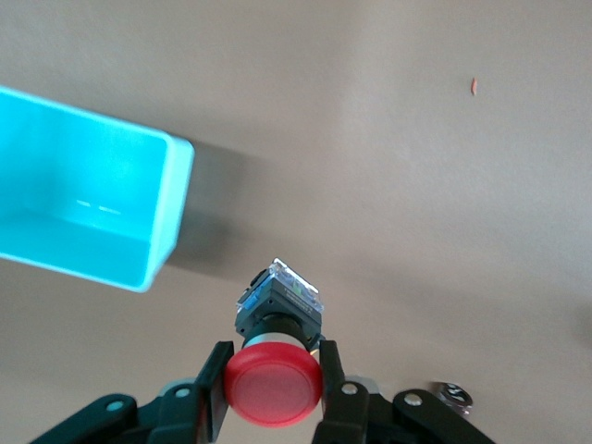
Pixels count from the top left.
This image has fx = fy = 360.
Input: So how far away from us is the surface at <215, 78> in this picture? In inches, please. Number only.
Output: 10.7
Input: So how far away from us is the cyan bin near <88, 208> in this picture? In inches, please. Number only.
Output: 11.6
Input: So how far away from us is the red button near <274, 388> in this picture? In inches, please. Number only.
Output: 5.1
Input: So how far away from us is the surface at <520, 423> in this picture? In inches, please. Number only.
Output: 13.5
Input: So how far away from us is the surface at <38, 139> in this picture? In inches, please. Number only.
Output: 11.0
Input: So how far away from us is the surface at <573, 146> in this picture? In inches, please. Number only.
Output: 11.1
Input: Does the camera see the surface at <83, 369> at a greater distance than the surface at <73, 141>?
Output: Yes.
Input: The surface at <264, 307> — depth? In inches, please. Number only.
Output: 6.6
